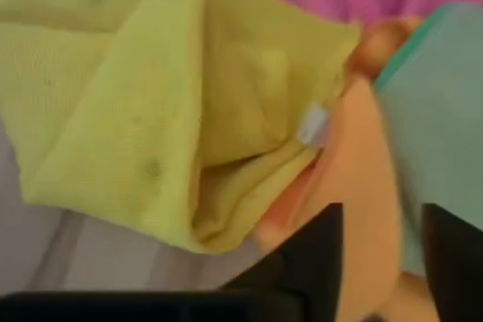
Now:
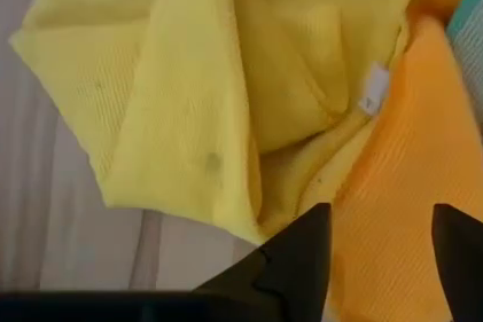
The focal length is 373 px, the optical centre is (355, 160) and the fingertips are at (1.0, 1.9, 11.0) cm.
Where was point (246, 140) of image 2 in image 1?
[193, 149]
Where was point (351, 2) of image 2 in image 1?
[299, 52]
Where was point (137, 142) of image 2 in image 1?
[77, 142]
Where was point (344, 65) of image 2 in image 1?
[287, 101]
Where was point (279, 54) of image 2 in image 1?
[234, 82]
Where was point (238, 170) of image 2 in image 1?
[180, 177]
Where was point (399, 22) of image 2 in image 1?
[338, 73]
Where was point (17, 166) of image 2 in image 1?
out of view
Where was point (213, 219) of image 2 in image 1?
[142, 224]
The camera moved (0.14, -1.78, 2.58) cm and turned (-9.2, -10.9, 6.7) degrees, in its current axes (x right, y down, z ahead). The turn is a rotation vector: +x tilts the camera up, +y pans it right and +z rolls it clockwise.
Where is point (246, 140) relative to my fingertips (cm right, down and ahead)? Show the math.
In image 1: (193, 149)
Lens distortion: small
With the camera's turn undone = (193, 149) rotated by (9.2, 10.9, -6.7) degrees = (267, 105)
Disparity in y = 105 - 140 = -35 px
Pixels from centre = 105 - 160 = -55 px
Depth = (focal length · move down - pixels from centre · move ahead) / disparity = (373 · (-1.78) - (-55) · 2.58) / (-35) = (-663.94 - (-141.9)) / (-35) = -522.04 / (-35) = 14.9 cm
Right of the camera = (x - centre x) · depth / focal length = (246 - 355) · 14.9 / 373 = -4.4 cm
Down from the camera = (y - centre y) · depth / focal length = (140 - 160) · 14.9 / 373 = -0.8 cm
Offset = (right, down, depth) - fingertips = (-4.4, -0.8, 14.9) - (1.0, 1.9, 11.0) = (-5.4, -2.7, 3.9) cm
Would closing now pinch that exact spot? no
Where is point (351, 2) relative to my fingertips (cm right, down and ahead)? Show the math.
In image 1: (299, 52)
Lens distortion: small
With the camera's turn undone = (299, 52) rotated by (9.2, 10.9, -6.7) degrees = (353, -11)
Disparity in y = -11 - 2 = -13 px
Pixels from centre = -11 - 160 = -171 px
Depth = (focal length · move down - pixels from centre · move ahead) / disparity = (373 · (-1.78) - (-171) · 2.58) / (-13) = (-663.94 - (-441.18)) / (-13) = -222.76 / (-13) = 17.1 cm
Right of the camera = (x - centre x) · depth / focal length = (351 - 355) · 17.1 / 373 = -0.2 cm
Down from the camera = (y - centre y) · depth / focal length = (2 - 160) · 17.1 / 373 = -7.2 cm
Offset = (right, down, depth) - fingertips = (-0.2, -7.2, 17.1) - (1.0, 1.9, 11.0) = (-1.2, -9.1, 6.1) cm
Would closing now pinch that exact spot? no
